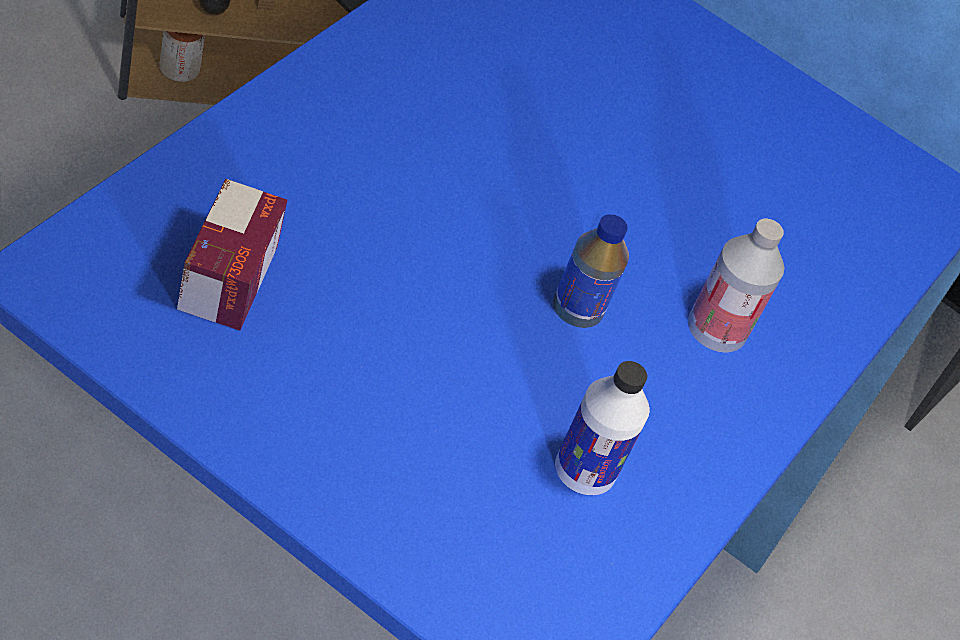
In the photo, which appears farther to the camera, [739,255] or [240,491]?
[739,255]

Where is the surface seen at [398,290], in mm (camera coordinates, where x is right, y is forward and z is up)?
(-87, 1876, 32)

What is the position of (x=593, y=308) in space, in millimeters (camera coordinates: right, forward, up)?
(122, 1879, 12)

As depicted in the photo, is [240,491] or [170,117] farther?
[170,117]

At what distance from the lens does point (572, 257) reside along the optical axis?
6.088 feet

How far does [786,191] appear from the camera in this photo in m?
2.121

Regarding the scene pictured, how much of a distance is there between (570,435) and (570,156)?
1.506 ft

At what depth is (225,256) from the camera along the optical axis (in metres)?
1.749

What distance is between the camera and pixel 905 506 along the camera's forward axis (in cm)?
304.4

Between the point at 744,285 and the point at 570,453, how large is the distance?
0.907ft

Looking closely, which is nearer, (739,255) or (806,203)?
(739,255)

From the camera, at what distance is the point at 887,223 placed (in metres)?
2.127

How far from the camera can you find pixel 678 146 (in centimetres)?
212.7

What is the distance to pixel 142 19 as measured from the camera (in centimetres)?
311.5

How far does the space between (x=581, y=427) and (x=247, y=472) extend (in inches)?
12.85

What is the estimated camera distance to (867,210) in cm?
213.3

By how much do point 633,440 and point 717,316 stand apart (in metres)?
0.247
